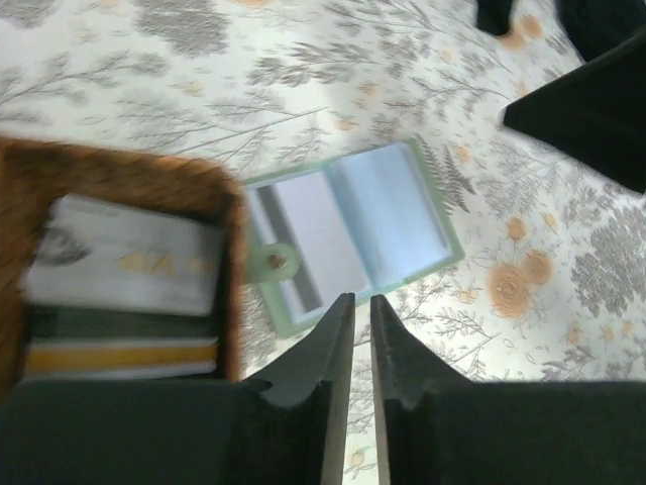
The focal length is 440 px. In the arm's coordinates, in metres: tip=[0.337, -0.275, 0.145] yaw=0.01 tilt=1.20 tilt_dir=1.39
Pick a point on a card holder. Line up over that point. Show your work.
Card holder: pixel (353, 234)
Going straight down, the gripper lands at: (268, 334)
Gap right in the picture ≈ 0.054 m
Gap up in the picture ≈ 0.069 m
Picture right, in the arm's axes = (cos(yaw), sin(yaw)) = (cos(0.01), sin(0.01)) = (1.000, 0.010)
Picture up, in the arm's axes = (-sin(yaw), cos(yaw)) = (-0.010, 1.000)
Move = gap right × picture right + gap up × picture up = 0.054 × (1.000, 0.010) + 0.069 × (-0.010, 1.000) = (0.053, 0.070) m
New position = tip + move = (0.337, -0.275) + (0.053, 0.070) = (0.390, -0.205) m
Length of the move = √(0.053² + 0.070²) = 0.088 m
Lined up already (within 0.02 m)? 0.088 ≥ 0.02, so no
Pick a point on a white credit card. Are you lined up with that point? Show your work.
White credit card: pixel (125, 258)
Going straight down, the gripper lands at: (268, 334)
Gap right in the picture ≈ -0.082 m
Gap up in the picture ≈ 0.036 m
Picture right, in the arm's axes = (cos(yaw), sin(yaw)) = (cos(0.01), sin(0.01)) = (1.000, 0.010)
Picture up, in the arm's axes = (-sin(yaw), cos(yaw)) = (-0.010, 1.000)
Move = gap right × picture right + gap up × picture up = -0.082 × (1.000, 0.010) + 0.036 × (-0.010, 1.000) = (-0.082, 0.035) m
New position = tip + move = (0.337, -0.275) + (-0.082, 0.035) = (0.255, -0.240) m
Length of the move = √((-0.082)² + 0.035²) = 0.089 m
Lined up (within 0.02 m)? 0.089 ≥ 0.02, so no
